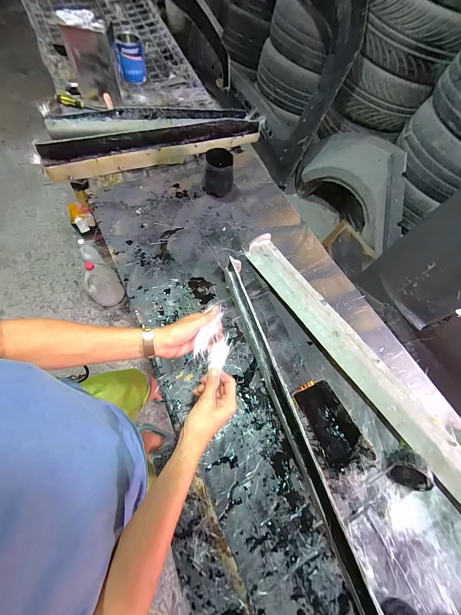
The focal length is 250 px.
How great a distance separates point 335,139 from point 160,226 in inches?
56.66

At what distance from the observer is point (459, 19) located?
3.602 feet

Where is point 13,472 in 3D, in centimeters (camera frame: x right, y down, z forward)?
(-19.8, 15.1, 22.9)

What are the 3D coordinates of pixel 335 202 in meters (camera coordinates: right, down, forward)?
(0.793, -0.793, 1.905)

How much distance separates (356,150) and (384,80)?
33.3 cm

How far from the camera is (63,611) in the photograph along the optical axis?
20.8 cm

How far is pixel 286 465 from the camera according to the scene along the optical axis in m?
0.58

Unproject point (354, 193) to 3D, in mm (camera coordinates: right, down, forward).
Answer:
(726, -664, 1464)

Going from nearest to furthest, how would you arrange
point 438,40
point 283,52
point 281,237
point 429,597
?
1. point 429,597
2. point 281,237
3. point 438,40
4. point 283,52

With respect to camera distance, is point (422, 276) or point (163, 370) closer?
point (163, 370)

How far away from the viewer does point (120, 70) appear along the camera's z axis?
102.4 cm

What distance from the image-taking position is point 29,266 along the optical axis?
4.889 ft

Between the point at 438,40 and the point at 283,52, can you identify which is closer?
the point at 438,40

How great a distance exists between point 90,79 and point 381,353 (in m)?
1.52

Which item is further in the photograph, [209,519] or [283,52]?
[283,52]

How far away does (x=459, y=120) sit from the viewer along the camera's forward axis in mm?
1084

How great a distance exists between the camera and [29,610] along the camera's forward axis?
18.4 centimetres

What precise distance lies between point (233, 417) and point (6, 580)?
46.6cm

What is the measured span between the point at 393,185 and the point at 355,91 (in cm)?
57.2

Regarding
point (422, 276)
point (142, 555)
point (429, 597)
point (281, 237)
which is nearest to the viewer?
point (142, 555)

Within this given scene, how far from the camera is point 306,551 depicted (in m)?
0.51

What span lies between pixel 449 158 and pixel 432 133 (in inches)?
5.64

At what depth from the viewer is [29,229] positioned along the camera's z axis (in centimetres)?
159.0
